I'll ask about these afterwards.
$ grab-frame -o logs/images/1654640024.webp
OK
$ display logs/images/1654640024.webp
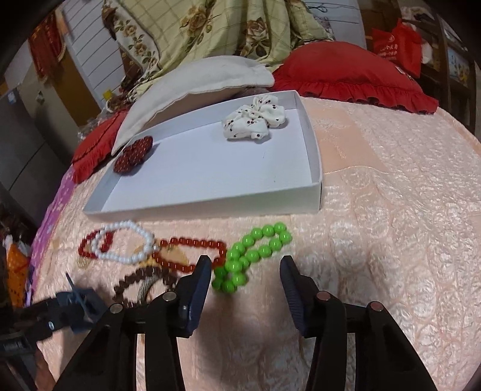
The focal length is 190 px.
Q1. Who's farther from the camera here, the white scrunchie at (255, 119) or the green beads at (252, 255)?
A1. the white scrunchie

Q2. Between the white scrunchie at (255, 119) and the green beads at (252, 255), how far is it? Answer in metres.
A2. 0.163 metres

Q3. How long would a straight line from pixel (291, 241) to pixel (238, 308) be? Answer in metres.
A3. 0.062 metres

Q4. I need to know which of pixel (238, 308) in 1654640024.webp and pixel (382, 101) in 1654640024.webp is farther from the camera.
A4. pixel (382, 101) in 1654640024.webp

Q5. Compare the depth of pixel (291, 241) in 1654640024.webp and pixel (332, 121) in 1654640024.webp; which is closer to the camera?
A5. pixel (291, 241) in 1654640024.webp

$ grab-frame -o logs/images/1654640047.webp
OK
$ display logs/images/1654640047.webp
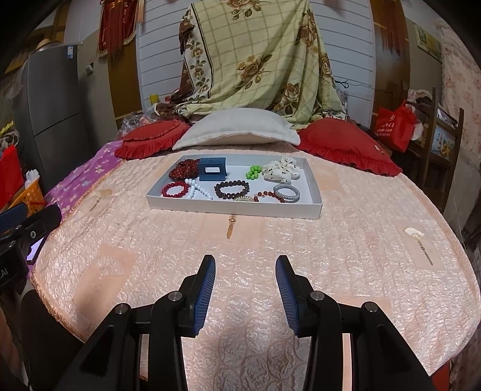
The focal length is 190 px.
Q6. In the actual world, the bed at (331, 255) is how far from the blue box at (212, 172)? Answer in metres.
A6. 0.315 metres

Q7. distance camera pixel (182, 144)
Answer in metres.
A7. 0.591 metres

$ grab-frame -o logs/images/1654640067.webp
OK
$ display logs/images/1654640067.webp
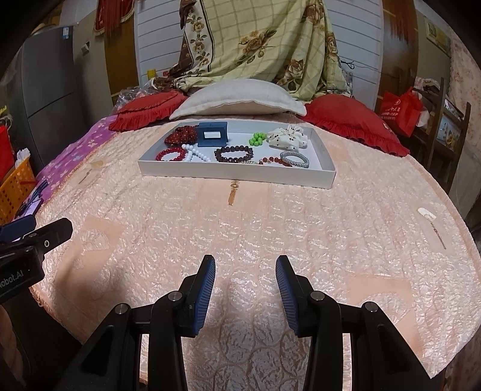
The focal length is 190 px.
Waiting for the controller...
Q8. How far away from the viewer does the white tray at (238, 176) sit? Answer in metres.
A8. 0.284 metres

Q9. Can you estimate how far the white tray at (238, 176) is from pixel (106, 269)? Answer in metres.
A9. 0.229 metres

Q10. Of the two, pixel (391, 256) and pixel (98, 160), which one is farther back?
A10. pixel (98, 160)

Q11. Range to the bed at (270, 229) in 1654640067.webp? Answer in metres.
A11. 0.217 metres

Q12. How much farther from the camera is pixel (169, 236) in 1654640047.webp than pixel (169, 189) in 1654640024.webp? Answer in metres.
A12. 0.077 metres

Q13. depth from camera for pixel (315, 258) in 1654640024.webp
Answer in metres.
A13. 0.122 metres

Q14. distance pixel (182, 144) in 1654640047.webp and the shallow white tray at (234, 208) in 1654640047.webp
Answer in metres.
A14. 0.402 metres

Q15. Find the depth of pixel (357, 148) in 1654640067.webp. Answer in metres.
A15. 0.402 metres

